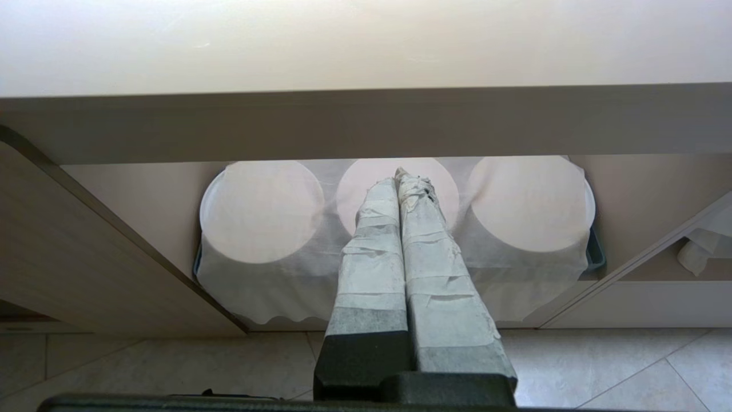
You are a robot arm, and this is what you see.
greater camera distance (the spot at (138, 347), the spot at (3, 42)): spot at (138, 347)
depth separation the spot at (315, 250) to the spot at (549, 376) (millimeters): 296
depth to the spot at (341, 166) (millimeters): 760
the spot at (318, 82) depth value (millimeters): 292
